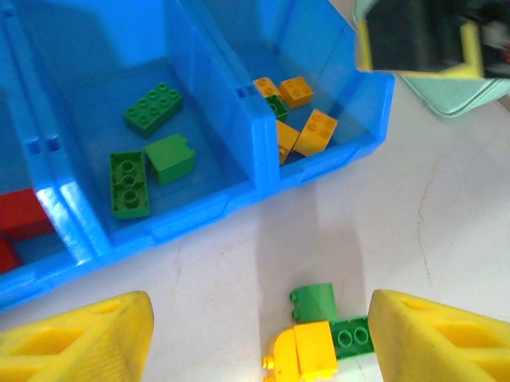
Question: Measure longest side of the green lego @ <162, 103>. (Unit: centimeters)
Answer: roughly 6.6 cm

Question: Can the hand, opened 6 cm, get around the green lego @ <162, 103>? Return a boolean.
Answer: true

Question: What's the distance between the green lego @ <162, 103> and the yellow brick @ <315, 135> (centimeters)?
Answer: roughly 17.4 cm

Question: Tell me the distance from the viewpoint to the green lego @ <162, 103>. (Unit: centimeters)
Answer: roughly 34.6 cm

Question: Tell me the distance from the viewpoint to the yellow brick @ <315, 135>. (Unit: centimeters)
Answer: roughly 34.4 cm

